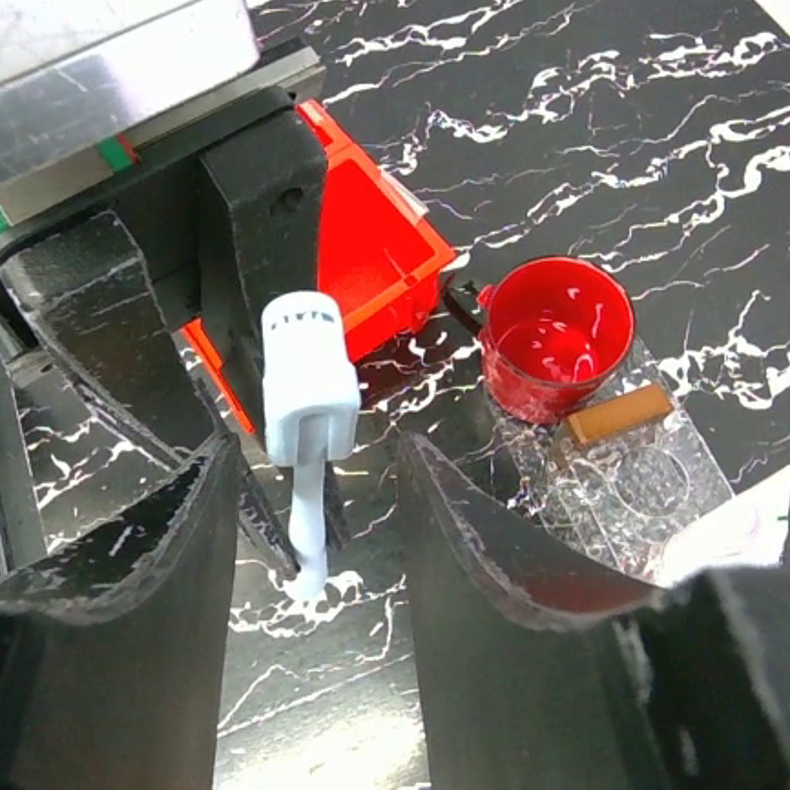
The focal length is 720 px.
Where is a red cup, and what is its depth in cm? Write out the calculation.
Location: (561, 320)
Edges: (509, 275), (592, 390)
Apparent span = √((592 - 509)² + (390 - 275)²) = 142 px
Real span ≈ 9.0 cm
Distance from the camera = focal length × real span / apparent span = 720 × 9.0 / 142 = 45.6 cm
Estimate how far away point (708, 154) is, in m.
0.557
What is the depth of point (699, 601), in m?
0.037
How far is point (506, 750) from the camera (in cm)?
6.8
